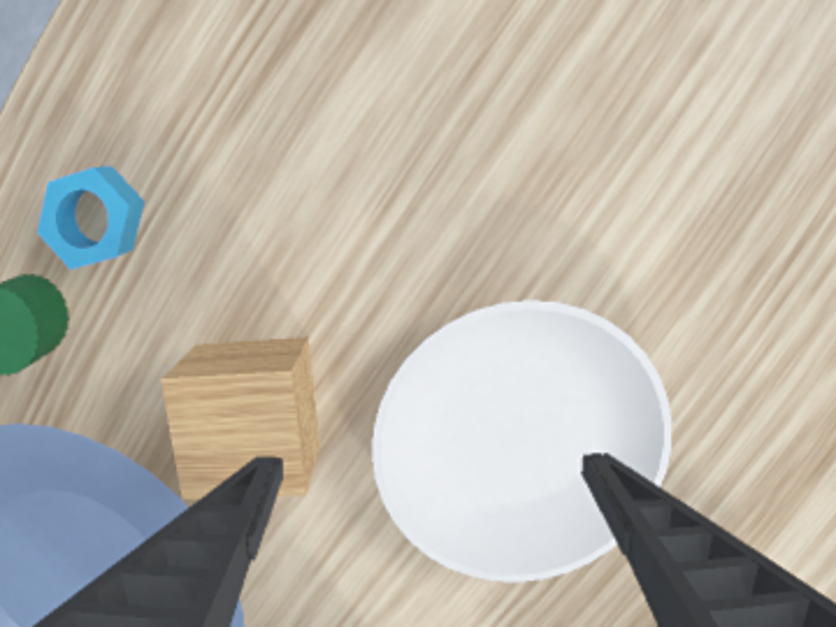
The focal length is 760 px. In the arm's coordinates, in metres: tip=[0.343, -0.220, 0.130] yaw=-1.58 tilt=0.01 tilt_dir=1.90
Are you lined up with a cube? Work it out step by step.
Cube: pixel (242, 412)
Going straight down, the gripper lands at: (422, 319)
Error right in the picture ≈ -0.057 m
Error up in the picture ≈ -0.020 m
Picture right, in the arm's axes = (cos(yaw), sin(yaw)) = (cos(-1.58), sin(-1.58)) = (-0.009, -1.000)
Picture up, in the arm's axes = (-sin(yaw), cos(yaw)) = (1.000, -0.009)
Move = error right · picture right + error up · picture up = -0.057 · (-0.009, -1.000) + (-0.020) · (1.000, -0.009) = (-0.019, 0.057) m
Goal = tip + move = (0.343, -0.220) + (-0.019, 0.057) = (0.324, -0.163) m
Distance to move = √((-0.019)² + 0.057²) = 0.060 m
Lined up (within 0.02 m)? 0.060 ≥ 0.02, so no
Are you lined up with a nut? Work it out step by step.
Nut: pixel (66, 217)
Going straight down, the gripper lands at: (422, 319)
Error right in the picture ≈ -0.127 m
Error up in the picture ≈ 0.041 m
Picture right, in the arm's axes = (cos(yaw), sin(yaw)) = (cos(-1.58), sin(-1.58)) = (-0.009, -1.000)
Picture up, in the arm's axes = (-sin(yaw), cos(yaw)) = (1.000, -0.009)
Move = error right · picture right + error up · picture up = -0.127 · (-0.009, -1.000) + 0.041 · (1.000, -0.009) = (0.042, 0.127) m
Goal = tip + move = (0.343, -0.220) + (0.042, 0.127) = (0.385, -0.093) m
Distance to move = √(0.042² + 0.127²) = 0.134 m
Lined up (within 0.02 m)? 0.134 ≥ 0.02, so no
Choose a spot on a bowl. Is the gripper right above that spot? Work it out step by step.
Bowl: pixel (516, 437)
Going straight down, the gripper lands at: (422, 319)
Error right in the picture ≈ 0.034 m
Error up in the picture ≈ -0.044 m
Picture right, in the arm's axes = (cos(yaw), sin(yaw)) = (cos(-1.58), sin(-1.58)) = (-0.009, -1.000)
Picture up, in the arm's axes = (-sin(yaw), cos(yaw)) = (1.000, -0.009)
Move = error right · picture right + error up · picture up = 0.034 · (-0.009, -1.000) + (-0.044) · (1.000, -0.009) = (-0.044, -0.034) m
Goal = tip + move = (0.343, -0.220) + (-0.044, -0.034) = (0.299, -0.254) m
Distance to move = √((-0.044)² + (-0.034)²) = 0.056 m
Lined up (within 0.02 m)? 0.056 ≥ 0.02, so no
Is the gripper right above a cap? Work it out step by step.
Cap: pixel (15, 323)
Going straight down, the gripper lands at: (422, 319)
Error right in the picture ≈ -0.142 m
Error up in the picture ≈ 0.007 m
Picture right, in the arm's axes = (cos(yaw), sin(yaw)) = (cos(-1.58), sin(-1.58)) = (-0.009, -1.000)
Picture up, in the arm's axes = (-sin(yaw), cos(yaw)) = (1.000, -0.009)
Move = error right · picture right + error up · picture up = -0.142 · (-0.009, -1.000) + 0.007 · (1.000, -0.009) = (0.008, 0.142) m
Goal = tip + move = (0.343, -0.220) + (0.008, 0.142) = (0.351, -0.078) m
Distance to move = √(0.008² + 0.142²) = 0.142 m
Lined up (within 0.02 m)? 0.142 ≥ 0.02, so no
